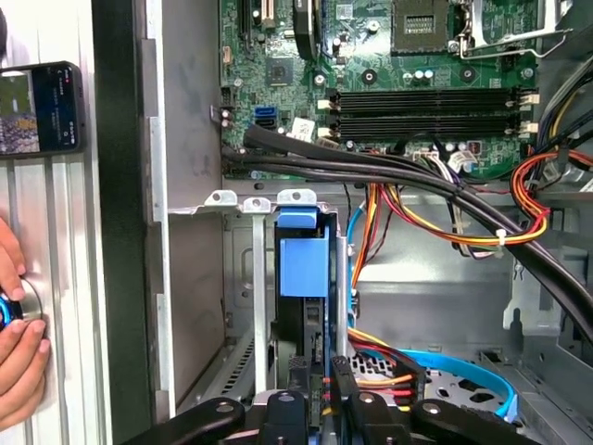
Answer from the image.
If the arm is centered on the small square chip @ (279, 69) and needs to be centered on the phone, does it move right or left in the camera view?
1) right 2) left
Answer: 2
In standard image pixel coordinates, would the check x(the phone) > x(the small square chip @ (279, 69)) pass?
1) yes 2) no
Answer: 2
